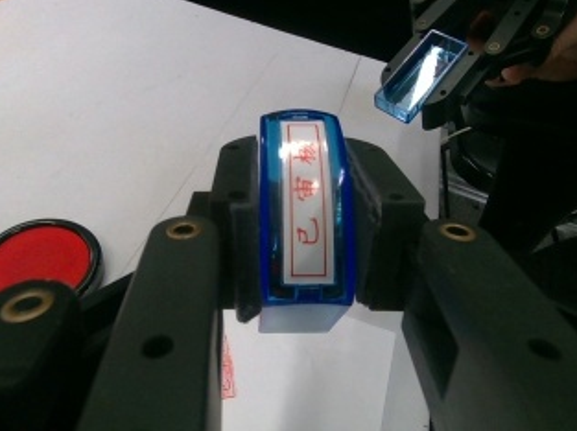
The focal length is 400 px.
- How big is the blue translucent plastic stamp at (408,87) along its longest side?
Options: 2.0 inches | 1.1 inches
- 2.0 inches
